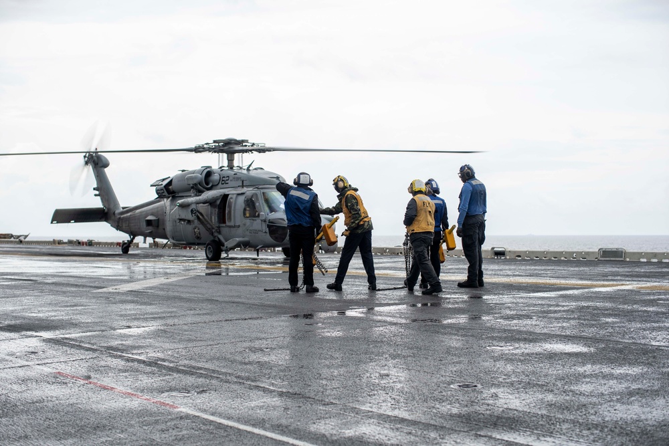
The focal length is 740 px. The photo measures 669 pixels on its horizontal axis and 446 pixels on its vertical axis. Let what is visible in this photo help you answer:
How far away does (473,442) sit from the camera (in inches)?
150

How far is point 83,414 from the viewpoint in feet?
14.6

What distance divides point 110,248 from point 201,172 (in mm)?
18940

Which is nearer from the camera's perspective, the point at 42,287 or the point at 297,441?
the point at 297,441

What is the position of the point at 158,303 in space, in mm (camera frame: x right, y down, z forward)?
(-2512, 1148, 10547)

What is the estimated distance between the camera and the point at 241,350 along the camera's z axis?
21.4ft

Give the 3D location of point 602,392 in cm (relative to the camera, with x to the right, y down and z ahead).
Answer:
(176, 111, 483)

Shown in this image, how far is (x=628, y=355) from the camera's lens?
6.08 metres

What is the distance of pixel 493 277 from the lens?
1537 centimetres

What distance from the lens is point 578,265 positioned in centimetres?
1952

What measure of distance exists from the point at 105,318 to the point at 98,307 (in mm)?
1298

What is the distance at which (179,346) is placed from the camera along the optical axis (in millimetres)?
6793

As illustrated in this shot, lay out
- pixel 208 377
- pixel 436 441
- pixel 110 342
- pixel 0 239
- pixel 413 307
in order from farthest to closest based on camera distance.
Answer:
pixel 0 239 → pixel 413 307 → pixel 110 342 → pixel 208 377 → pixel 436 441

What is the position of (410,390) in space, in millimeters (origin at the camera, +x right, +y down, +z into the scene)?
(509, 1126, 4941)

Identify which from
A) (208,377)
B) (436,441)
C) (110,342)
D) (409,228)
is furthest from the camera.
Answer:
(409,228)

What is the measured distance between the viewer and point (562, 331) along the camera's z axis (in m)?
7.48

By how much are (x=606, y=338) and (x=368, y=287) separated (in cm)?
634

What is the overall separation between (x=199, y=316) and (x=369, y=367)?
3746 millimetres

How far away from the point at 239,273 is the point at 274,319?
346 inches

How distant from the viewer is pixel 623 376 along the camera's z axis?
17.4ft

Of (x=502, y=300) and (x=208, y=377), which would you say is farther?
(x=502, y=300)

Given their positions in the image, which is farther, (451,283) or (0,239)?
(0,239)

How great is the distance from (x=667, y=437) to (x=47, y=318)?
715 centimetres
